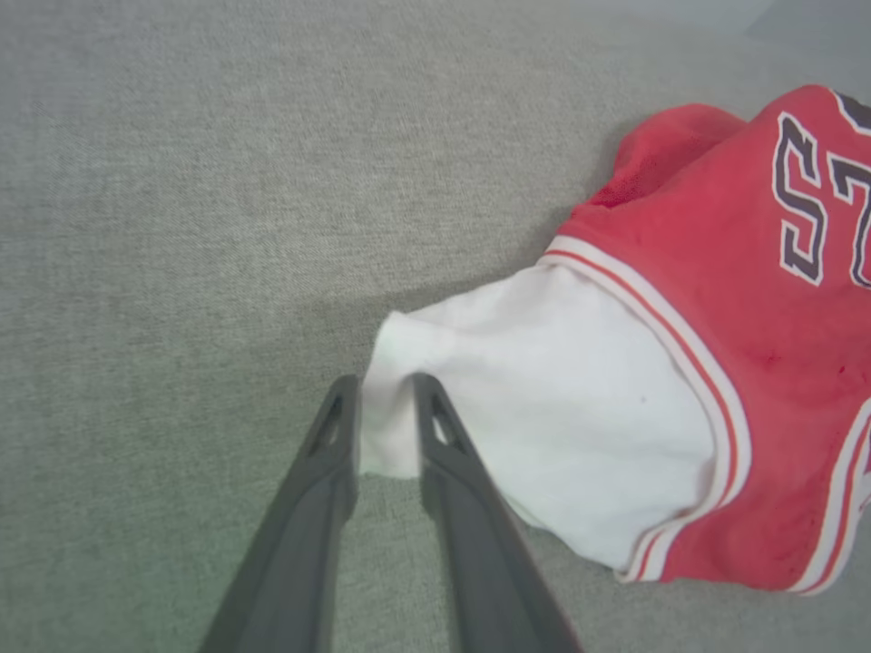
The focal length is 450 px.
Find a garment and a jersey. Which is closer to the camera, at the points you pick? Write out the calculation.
Garment: pixel (708, 377), depth ≈ 14.6 cm
Jersey: pixel (772, 232), depth ≈ 16.7 cm
Depths: 14.6 < 16.7
Closer: garment
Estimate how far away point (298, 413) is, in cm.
15.0
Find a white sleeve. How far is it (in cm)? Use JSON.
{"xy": [579, 409], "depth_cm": 13.1}
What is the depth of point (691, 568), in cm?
15.4
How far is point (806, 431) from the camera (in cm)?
16.2
